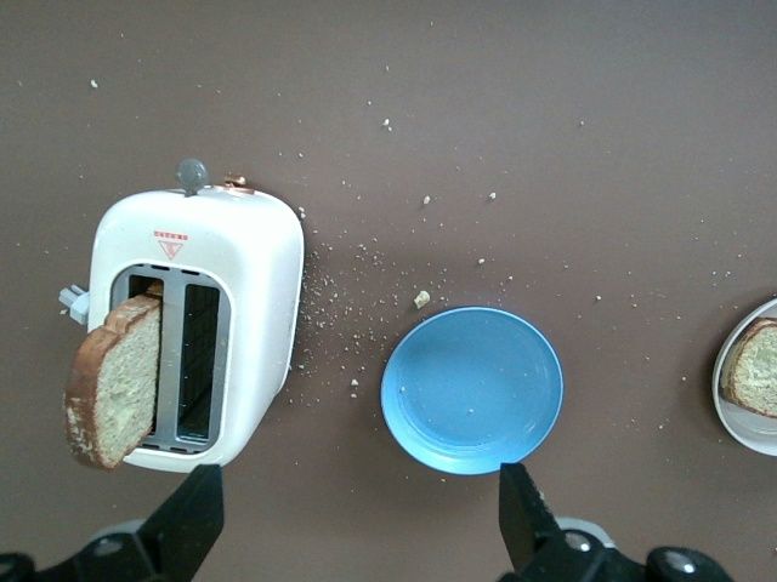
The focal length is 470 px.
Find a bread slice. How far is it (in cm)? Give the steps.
Pixel: (112, 387)
Edges: (104, 468), (117, 308)
Span in the image = sqrt((117 - 104)^2 + (468 - 308)^2) = 161 px
True span: about 10.6 cm
Distance from the camera = focal length * true span / span in the image = 470 * 10.6 / 161 = 30.9 cm
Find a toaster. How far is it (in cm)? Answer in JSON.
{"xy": [222, 249], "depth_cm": 33.1}
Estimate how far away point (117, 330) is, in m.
0.305
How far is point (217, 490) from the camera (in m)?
0.145
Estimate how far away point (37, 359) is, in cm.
51.8
